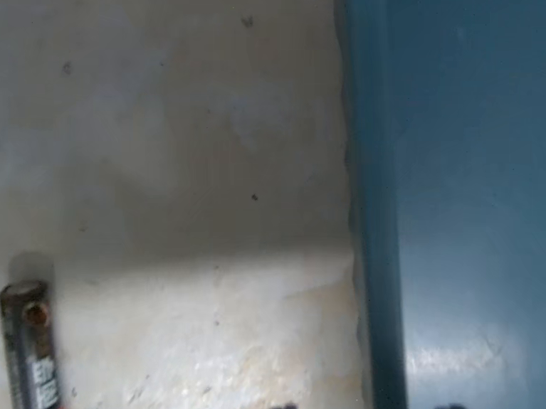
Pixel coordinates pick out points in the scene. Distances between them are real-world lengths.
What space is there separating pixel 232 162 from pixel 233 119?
0.036ft

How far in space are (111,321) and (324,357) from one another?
59 millimetres

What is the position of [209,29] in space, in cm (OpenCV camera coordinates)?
(-1.5, -4.2, 12.6)

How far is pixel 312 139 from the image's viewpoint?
0.13 meters

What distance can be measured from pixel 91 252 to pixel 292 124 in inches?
2.34

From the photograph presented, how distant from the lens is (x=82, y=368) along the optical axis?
0.470 feet

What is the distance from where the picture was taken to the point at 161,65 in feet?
0.42

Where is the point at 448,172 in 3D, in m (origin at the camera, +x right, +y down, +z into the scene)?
(0.051, -0.009, 0.132)

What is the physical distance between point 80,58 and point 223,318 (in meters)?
0.07

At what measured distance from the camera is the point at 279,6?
12.5 cm

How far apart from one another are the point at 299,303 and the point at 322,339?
1.3 cm

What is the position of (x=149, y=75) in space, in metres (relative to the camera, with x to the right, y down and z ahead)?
(-0.030, -0.031, 0.128)

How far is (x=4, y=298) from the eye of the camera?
0.13 meters

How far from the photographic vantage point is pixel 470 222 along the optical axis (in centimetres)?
13.6

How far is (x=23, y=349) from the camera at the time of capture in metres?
0.13

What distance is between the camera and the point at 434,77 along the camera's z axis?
12.6 centimetres

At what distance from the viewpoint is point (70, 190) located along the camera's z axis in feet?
0.44

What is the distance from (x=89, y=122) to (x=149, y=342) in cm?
5.7
